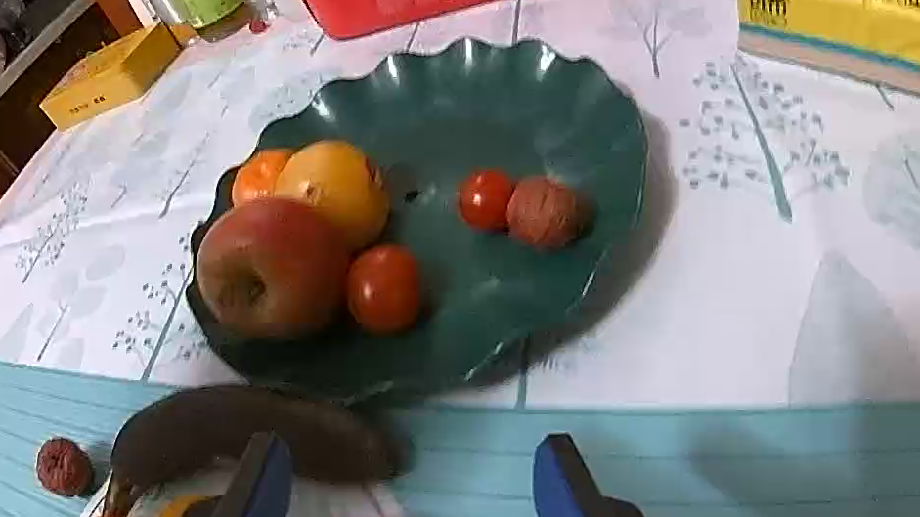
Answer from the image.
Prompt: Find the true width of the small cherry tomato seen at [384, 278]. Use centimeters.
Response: It measures about 3.0 centimeters.

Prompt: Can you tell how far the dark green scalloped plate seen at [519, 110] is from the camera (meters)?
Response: I'd say 0.313 meters.

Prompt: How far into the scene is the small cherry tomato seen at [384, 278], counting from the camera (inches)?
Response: Depth: 9.5 inches.

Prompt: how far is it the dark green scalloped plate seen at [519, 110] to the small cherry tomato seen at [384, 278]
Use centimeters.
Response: Approximately 13.7 centimeters.

